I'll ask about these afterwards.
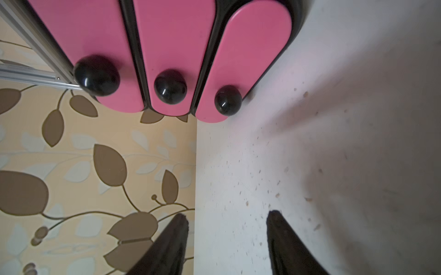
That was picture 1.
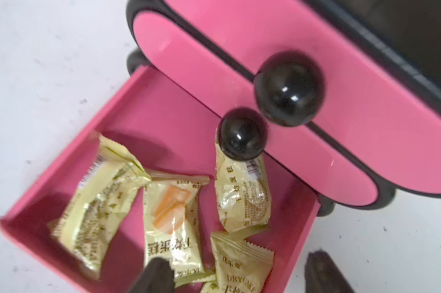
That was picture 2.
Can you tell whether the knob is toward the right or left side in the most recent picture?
Right
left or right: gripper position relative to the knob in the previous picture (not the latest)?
Right
